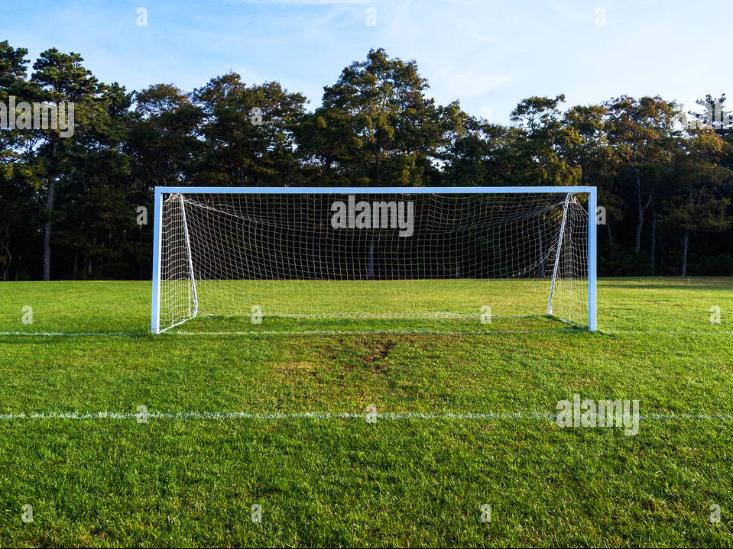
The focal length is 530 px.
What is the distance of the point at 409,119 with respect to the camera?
27976mm

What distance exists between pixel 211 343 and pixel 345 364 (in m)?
2.22

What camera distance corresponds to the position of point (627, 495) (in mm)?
3004

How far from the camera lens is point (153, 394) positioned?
4.98 m

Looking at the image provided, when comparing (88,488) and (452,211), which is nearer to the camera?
(88,488)

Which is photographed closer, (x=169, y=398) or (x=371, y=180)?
(x=169, y=398)

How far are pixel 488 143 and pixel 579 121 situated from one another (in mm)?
5862

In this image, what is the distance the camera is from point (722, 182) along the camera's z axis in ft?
101

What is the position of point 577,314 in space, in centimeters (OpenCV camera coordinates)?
(396, 75, 995)

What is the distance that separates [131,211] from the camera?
27.3m

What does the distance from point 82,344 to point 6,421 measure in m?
3.25

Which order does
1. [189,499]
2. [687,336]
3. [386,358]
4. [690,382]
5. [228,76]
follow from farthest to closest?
[228,76] > [687,336] > [386,358] > [690,382] > [189,499]

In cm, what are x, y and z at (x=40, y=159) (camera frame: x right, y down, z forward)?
(-1679, -594, 2733)

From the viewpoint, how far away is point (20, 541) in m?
2.59

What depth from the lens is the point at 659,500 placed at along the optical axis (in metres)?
2.94

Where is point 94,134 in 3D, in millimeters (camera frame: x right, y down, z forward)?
(-14847, -7658, 28835)

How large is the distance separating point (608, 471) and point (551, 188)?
6353mm

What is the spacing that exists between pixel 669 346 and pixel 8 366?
803cm

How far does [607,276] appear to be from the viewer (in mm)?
27595

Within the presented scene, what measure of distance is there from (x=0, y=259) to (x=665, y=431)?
120 feet

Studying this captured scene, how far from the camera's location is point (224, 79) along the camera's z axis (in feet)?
95.3

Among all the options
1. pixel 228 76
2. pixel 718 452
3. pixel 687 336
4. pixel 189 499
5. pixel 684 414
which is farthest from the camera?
pixel 228 76

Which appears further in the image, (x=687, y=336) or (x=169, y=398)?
(x=687, y=336)
